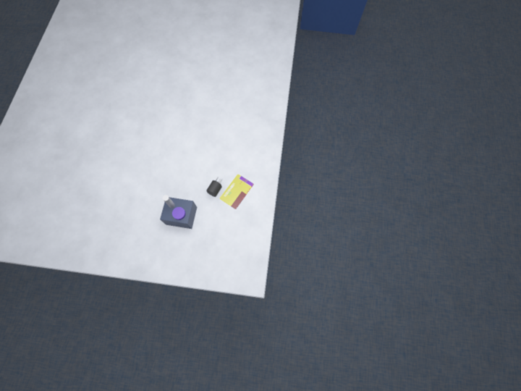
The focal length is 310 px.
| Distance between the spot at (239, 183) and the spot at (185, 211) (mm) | 166 |
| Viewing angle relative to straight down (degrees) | 19 |
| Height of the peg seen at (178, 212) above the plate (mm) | 11 |
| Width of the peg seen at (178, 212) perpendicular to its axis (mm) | 29 |
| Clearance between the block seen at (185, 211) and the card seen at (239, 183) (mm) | 61 |
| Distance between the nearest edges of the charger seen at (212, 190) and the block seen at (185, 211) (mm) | 45 |
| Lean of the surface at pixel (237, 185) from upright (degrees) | 90 |
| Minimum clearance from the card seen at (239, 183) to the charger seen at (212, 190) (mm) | 10 |
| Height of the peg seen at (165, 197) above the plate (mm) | 57 |
